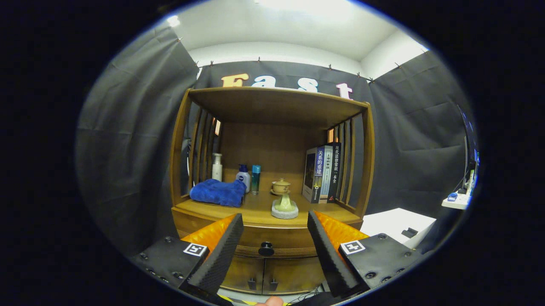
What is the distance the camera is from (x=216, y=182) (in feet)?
1.60

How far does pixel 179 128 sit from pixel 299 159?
0.57m

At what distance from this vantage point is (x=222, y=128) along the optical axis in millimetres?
697

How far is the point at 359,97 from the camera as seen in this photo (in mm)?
1233

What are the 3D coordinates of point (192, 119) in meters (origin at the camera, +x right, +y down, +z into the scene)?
(-0.767, -0.355, 1.043)

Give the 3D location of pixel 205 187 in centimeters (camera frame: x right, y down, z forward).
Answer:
(-23.8, 12.9, 40.1)

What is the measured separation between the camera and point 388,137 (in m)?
1.01

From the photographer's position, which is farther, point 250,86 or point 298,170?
point 298,170

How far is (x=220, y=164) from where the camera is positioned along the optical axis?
23.52 inches

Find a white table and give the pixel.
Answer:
(396, 223)

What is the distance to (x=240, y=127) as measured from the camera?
70.2cm

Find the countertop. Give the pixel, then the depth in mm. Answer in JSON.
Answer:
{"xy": [256, 210], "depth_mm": 403}

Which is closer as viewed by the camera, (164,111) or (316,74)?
(164,111)

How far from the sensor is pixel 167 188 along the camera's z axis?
78.2cm

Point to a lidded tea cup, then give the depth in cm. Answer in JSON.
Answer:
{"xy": [281, 185], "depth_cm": 60.6}

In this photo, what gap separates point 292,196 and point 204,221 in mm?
413

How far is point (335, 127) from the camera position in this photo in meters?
0.61

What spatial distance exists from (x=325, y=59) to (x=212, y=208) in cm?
230.2

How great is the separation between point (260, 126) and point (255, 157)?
0.18 metres

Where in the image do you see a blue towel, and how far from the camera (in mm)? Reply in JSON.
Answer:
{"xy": [218, 191], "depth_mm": 399}

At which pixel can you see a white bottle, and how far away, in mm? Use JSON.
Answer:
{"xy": [216, 166], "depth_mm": 578}
